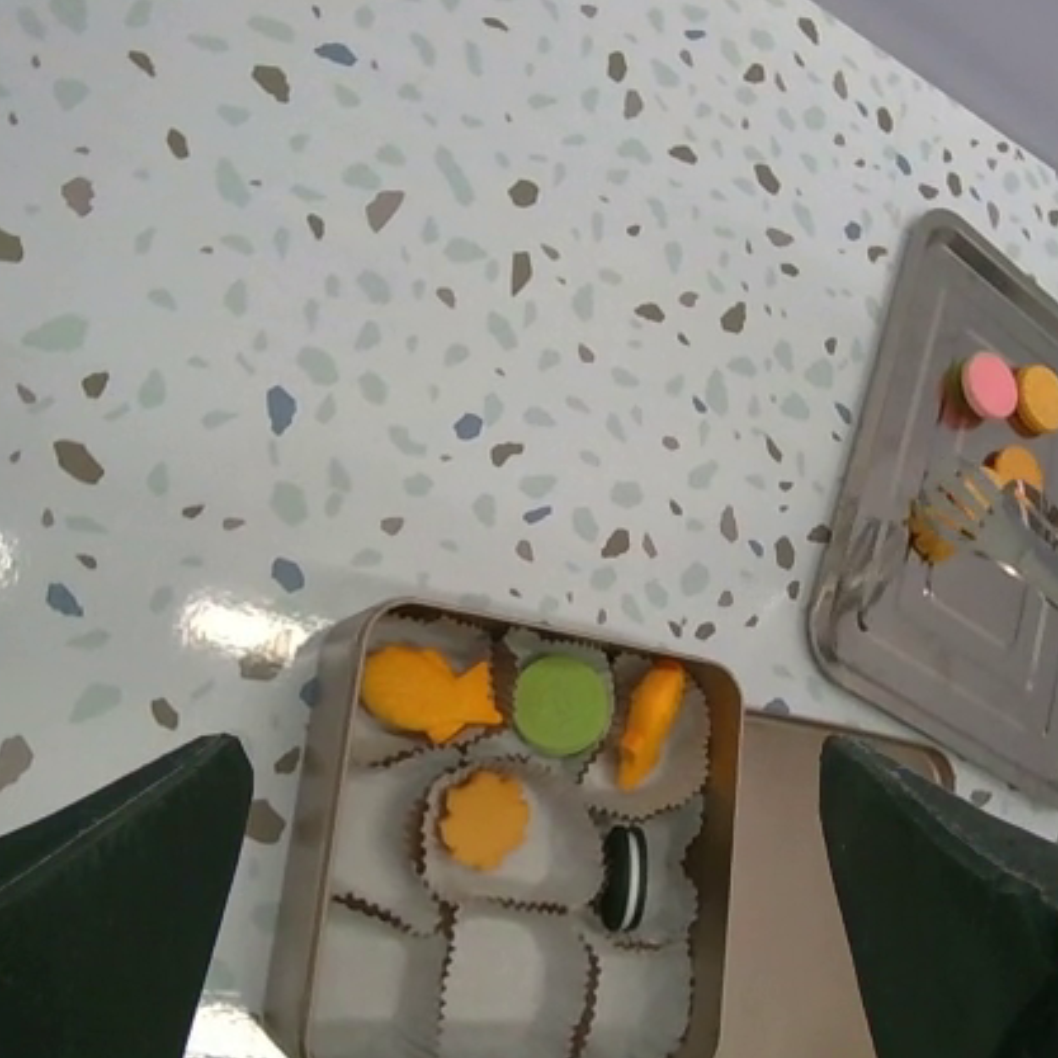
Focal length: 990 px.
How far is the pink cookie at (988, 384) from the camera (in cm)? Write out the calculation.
Actual size ≈ 4.4 cm
Edges: (988, 353), (988, 417)
Size in the image = 417 - 353 = 64 px
Depth = focal length * actual size / size in the image = 990 * 4.4 / 64 = 68.1 cm
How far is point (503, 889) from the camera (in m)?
0.43
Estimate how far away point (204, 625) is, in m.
0.40
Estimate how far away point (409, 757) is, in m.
0.42
